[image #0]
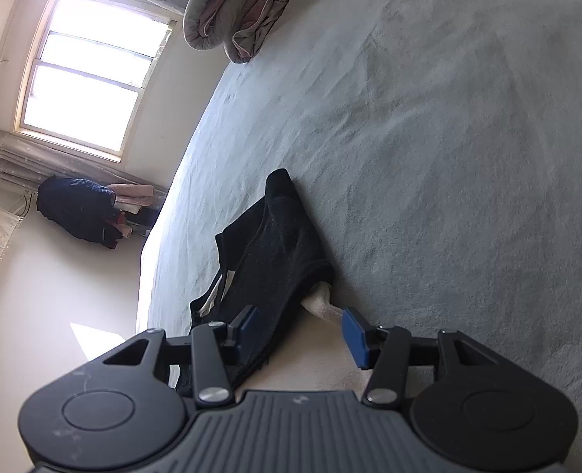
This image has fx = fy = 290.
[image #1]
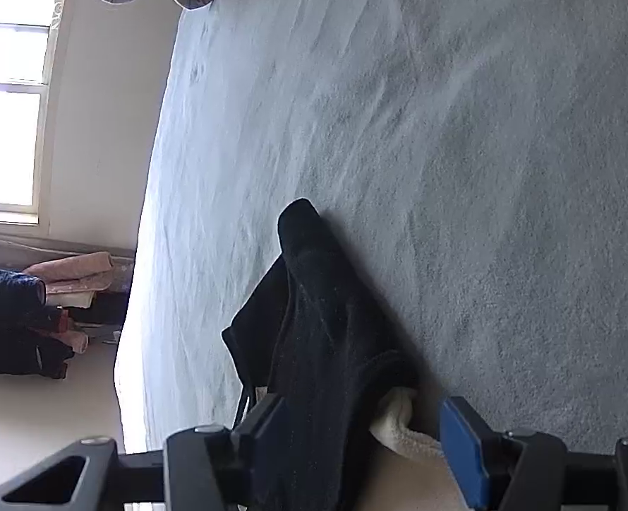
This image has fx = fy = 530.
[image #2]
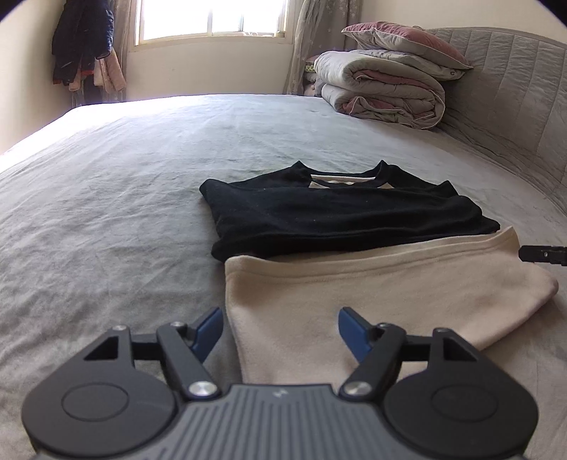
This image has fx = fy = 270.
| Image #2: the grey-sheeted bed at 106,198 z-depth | 11.9 in. |
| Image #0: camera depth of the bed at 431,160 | 6.7 in. |
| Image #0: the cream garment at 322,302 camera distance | 7.7 in. |
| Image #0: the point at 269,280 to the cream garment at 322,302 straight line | 4.1 in. |
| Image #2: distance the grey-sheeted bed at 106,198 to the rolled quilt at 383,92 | 40.6 in. |
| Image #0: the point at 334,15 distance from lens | 13.8 in. |
